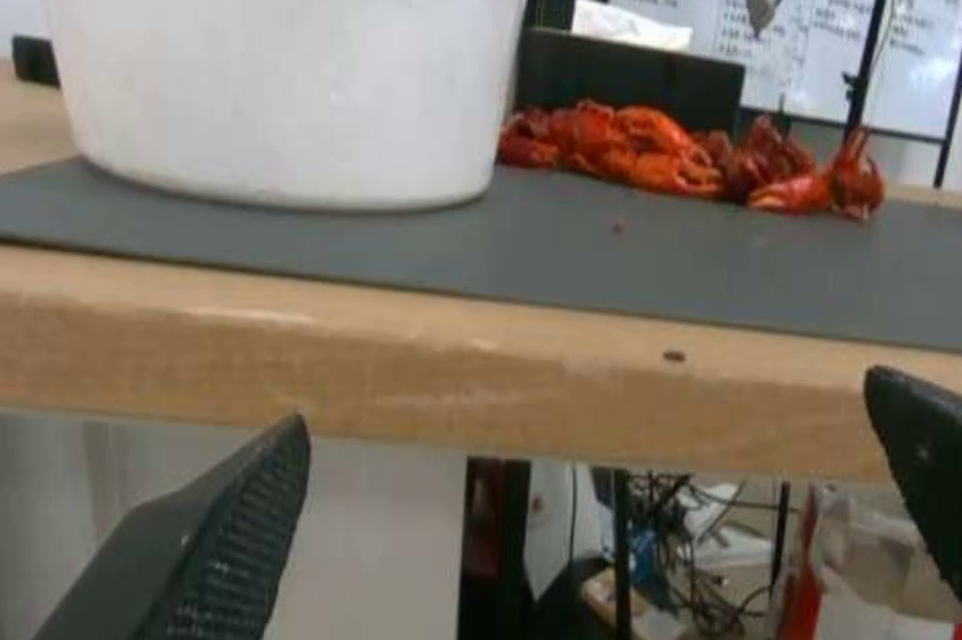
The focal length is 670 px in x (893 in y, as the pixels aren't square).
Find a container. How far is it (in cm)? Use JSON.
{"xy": [287, 28], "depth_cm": 22.8}
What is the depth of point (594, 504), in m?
1.259
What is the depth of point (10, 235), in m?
0.186
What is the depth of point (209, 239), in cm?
21.0
